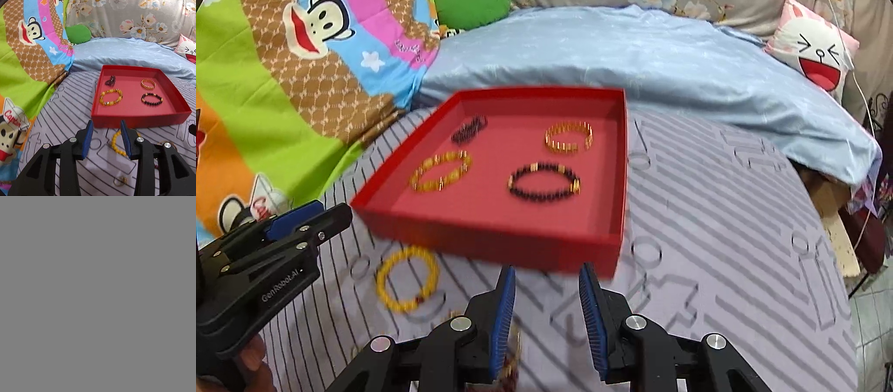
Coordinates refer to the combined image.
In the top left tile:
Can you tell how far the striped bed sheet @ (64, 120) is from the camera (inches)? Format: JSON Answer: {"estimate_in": 8.6}
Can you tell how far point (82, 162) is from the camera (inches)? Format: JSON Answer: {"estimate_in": 5.6}
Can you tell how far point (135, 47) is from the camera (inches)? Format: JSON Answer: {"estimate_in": 25.9}
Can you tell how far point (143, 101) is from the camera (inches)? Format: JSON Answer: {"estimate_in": 9.5}
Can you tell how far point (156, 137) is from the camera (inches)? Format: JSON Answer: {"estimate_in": 6.3}
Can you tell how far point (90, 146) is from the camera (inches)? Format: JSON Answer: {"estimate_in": 6.6}
